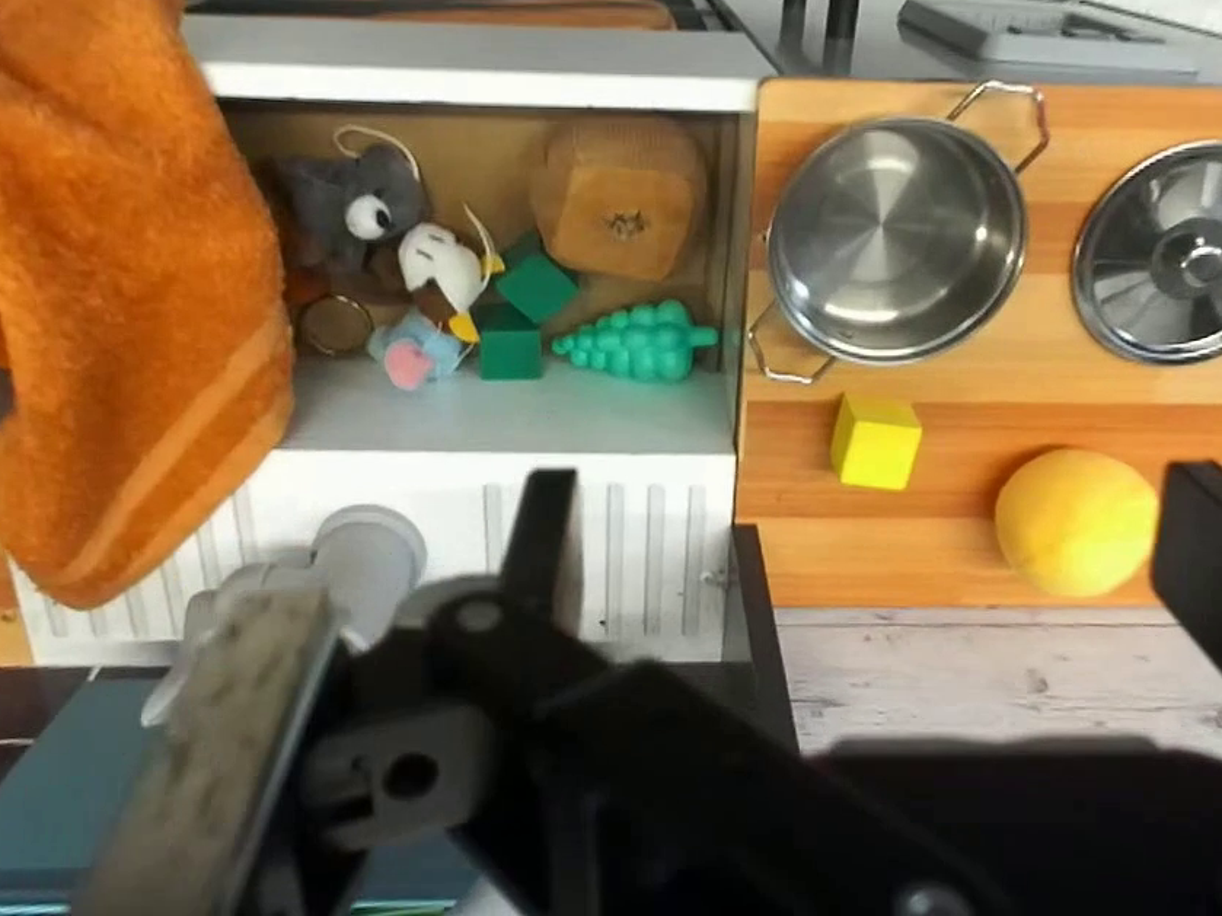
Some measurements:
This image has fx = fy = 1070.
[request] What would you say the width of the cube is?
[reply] About 1.4 in
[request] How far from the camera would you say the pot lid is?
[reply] About 17.0 in
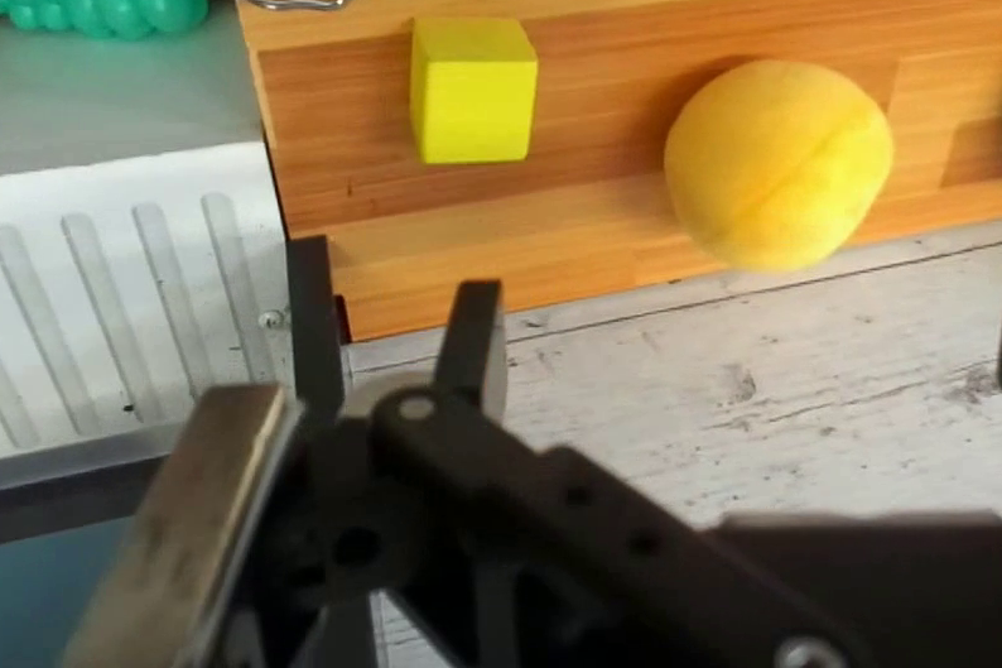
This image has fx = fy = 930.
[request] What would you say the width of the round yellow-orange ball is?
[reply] About 2.4 in
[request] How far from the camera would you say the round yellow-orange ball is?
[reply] About 9.6 in
